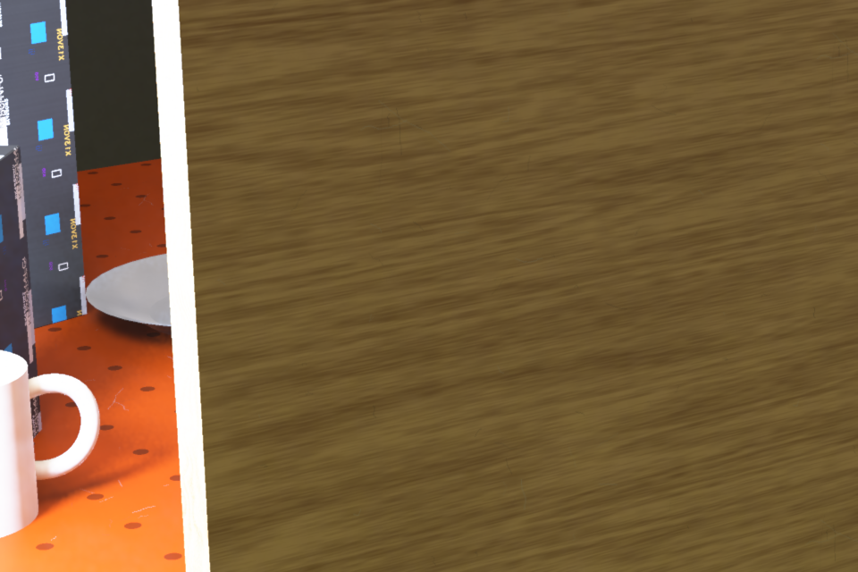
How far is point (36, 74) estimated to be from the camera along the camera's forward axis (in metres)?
1.496

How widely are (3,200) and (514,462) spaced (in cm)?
49.8

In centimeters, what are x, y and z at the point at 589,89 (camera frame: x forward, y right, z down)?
(84.3, 5.8, -7.1)

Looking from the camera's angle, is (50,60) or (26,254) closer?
(26,254)

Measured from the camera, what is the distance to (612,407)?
2.899 feet

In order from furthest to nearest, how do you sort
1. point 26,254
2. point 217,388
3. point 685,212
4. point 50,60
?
point 50,60, point 26,254, point 685,212, point 217,388

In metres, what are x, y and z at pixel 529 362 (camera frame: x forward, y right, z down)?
(0.858, 0.037, 0.028)

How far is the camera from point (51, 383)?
1216 millimetres

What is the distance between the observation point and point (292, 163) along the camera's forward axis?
2.579 ft

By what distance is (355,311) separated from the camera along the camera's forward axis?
81.3 cm

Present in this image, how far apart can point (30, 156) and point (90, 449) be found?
0.330 metres

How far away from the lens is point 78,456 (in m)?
1.231

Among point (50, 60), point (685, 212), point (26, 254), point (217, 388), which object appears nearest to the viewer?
point (217, 388)

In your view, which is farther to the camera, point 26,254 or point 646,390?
point 26,254

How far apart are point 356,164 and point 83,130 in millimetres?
3631

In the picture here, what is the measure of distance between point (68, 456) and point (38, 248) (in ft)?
1.052

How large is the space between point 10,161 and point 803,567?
1.760 feet

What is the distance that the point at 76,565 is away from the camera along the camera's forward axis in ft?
3.797

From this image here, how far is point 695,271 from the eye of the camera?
0.889 metres

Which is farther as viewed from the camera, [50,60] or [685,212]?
[50,60]

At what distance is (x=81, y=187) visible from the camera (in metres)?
1.901

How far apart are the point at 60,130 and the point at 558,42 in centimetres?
74.4

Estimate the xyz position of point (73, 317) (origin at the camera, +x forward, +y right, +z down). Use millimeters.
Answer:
(1555, -237, 21)
